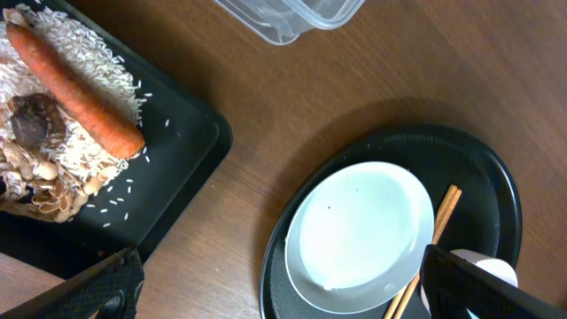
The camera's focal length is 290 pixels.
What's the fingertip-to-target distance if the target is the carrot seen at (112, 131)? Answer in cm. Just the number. 19.6
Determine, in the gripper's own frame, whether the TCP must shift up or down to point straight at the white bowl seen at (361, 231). down
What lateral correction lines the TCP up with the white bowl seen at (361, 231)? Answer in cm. right: 9.2
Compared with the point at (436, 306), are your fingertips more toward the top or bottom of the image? top
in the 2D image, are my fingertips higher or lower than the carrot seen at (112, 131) lower
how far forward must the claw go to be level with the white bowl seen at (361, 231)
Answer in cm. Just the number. 20.1
